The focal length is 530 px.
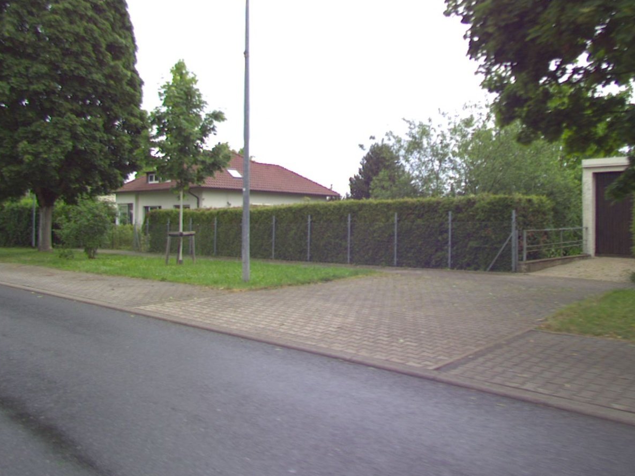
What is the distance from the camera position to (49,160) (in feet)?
67.6

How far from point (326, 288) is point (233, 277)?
254cm

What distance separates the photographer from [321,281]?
39.7ft

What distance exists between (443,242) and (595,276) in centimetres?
404

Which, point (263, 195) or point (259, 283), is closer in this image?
point (259, 283)

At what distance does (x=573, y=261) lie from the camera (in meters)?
14.8

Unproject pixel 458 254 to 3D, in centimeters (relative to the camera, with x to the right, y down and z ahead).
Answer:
(378, 43, 1414)

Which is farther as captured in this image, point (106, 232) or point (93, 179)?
point (93, 179)

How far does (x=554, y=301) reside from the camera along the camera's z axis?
28.2 ft

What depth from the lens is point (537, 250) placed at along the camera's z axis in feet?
46.0

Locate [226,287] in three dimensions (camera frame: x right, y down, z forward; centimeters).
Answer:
(-184, 98, 1116)

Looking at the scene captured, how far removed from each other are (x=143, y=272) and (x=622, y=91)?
462 inches

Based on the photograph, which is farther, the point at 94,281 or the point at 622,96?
the point at 94,281

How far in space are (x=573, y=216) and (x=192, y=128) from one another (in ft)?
41.7

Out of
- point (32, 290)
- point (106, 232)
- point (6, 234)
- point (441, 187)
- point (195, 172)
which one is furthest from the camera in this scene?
point (6, 234)

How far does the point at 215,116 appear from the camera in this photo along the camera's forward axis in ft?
51.3

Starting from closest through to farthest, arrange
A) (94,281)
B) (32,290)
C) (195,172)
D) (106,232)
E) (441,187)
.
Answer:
(32,290)
(94,281)
(195,172)
(441,187)
(106,232)

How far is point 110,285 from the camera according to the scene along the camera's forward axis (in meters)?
11.8

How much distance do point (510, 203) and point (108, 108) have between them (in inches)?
719

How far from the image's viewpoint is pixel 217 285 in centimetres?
1151

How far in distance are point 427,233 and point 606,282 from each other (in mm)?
5126

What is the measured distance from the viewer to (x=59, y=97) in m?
21.1

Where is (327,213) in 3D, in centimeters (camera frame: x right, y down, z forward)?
(36, -79, 1776)
